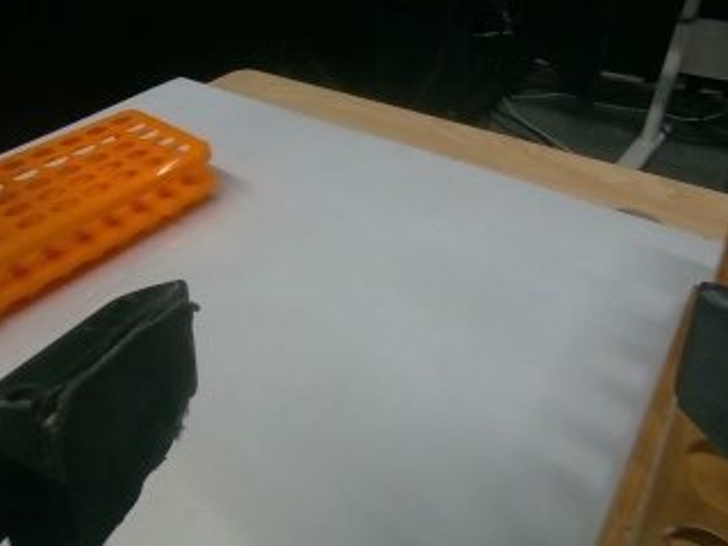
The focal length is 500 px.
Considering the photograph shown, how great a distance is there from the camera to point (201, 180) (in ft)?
1.307

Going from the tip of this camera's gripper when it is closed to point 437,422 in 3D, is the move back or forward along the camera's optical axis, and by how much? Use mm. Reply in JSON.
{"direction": "forward", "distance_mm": 136}

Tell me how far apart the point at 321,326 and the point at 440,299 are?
0.076m

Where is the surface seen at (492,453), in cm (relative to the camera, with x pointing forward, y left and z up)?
(23.3, -6.1, -8.6)

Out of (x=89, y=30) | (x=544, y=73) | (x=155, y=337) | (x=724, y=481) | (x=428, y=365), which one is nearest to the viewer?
(x=155, y=337)

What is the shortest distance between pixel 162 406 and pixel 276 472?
0.590 feet

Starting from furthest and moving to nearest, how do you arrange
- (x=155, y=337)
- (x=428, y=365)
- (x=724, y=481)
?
(x=428, y=365), (x=724, y=481), (x=155, y=337)

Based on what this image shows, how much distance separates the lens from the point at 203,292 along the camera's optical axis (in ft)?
1.097

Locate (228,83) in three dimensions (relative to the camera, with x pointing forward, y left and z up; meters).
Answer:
(0.652, 0.176, 0.249)

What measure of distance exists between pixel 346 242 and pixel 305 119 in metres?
0.209

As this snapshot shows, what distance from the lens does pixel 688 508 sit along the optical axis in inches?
5.05

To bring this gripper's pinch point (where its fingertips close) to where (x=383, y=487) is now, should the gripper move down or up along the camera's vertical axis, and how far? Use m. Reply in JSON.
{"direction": "down", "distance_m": 0.092}

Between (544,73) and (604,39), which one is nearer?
(604,39)

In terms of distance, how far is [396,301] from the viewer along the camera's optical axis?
312 millimetres

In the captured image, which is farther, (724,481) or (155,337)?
(724,481)

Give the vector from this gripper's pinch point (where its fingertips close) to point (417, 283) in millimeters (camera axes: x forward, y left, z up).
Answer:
(210, -22, 0)

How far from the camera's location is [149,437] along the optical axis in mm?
71

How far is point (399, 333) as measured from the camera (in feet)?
0.959

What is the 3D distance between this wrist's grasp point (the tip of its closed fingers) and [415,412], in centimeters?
15.6

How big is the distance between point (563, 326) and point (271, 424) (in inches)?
6.80

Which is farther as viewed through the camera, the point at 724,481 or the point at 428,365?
the point at 428,365

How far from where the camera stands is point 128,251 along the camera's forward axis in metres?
0.374

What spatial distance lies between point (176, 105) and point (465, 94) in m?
1.299

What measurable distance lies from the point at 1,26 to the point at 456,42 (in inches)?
45.01

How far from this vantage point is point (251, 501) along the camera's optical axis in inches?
8.96

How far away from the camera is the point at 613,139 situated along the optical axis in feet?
5.383

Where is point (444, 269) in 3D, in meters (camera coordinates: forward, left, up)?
(0.329, -0.054, 0.002)
